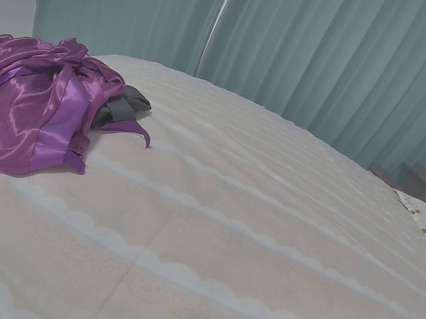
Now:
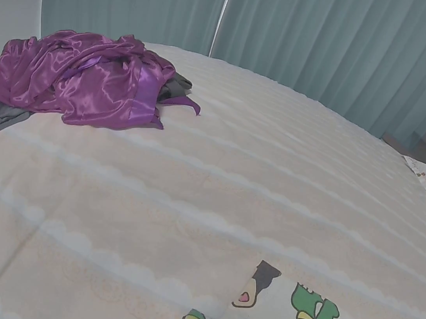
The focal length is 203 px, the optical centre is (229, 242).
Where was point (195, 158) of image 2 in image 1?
[113, 233]
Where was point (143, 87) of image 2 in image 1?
[65, 110]
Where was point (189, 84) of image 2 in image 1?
[146, 104]
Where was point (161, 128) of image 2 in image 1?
[80, 171]
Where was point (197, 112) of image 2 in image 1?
[147, 143]
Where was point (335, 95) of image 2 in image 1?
[323, 122]
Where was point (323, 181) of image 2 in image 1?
[319, 251]
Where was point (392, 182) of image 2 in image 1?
[391, 229]
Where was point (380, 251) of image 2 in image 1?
out of view
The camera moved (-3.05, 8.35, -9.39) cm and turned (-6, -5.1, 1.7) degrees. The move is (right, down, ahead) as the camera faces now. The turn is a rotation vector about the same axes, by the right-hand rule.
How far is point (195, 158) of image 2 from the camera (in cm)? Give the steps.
Same point in image 1: (113, 233)
Lens distortion: too large to triangulate
Depth by eye: about 23.5 cm
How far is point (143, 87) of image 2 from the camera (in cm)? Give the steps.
Same point in image 1: (65, 110)
Lens distortion: too large to triangulate
Depth by eye: about 23.4 cm
